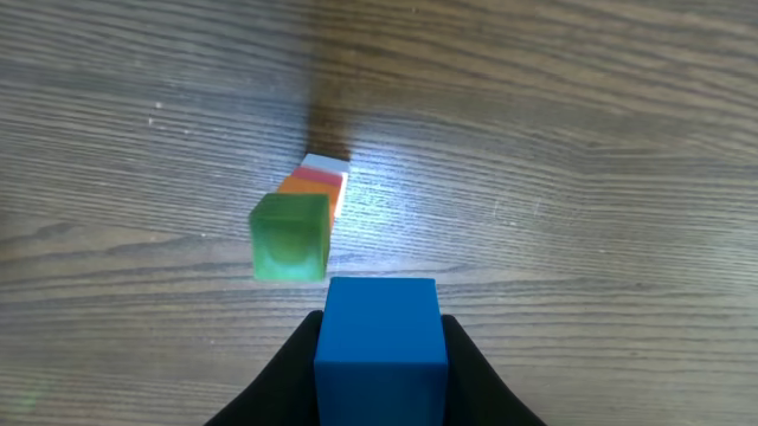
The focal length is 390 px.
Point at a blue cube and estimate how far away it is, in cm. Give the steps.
Location: (380, 365)
Endpoints: (316, 352), (445, 352)
Size in the image = 445 - 316 = 129 px
Physical size ≈ 2.6 cm
Depth = focal length × physical size / size in the image = 390 × 2.6 / 129 = 7.9 cm
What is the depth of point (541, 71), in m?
0.217
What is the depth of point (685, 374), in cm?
29.9
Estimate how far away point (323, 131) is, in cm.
22.5
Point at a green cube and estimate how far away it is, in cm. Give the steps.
Location: (290, 231)
Endpoints: (289, 194), (289, 279)
Size in the image = 279 - 194 = 85 px
Physical size ≈ 3.3 cm
Depth = focal length × physical size / size in the image = 390 × 3.3 / 85 = 15.1 cm
